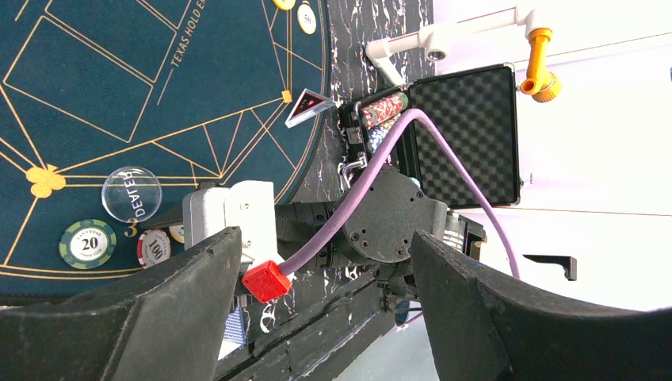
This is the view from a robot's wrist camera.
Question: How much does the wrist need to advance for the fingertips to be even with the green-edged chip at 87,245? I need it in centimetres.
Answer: Roughly 6.1 cm.

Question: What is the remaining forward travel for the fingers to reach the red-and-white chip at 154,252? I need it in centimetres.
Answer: Roughly 7.9 cm.

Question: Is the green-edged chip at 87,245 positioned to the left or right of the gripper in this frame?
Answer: Left.

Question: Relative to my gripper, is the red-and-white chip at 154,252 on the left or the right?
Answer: Left.

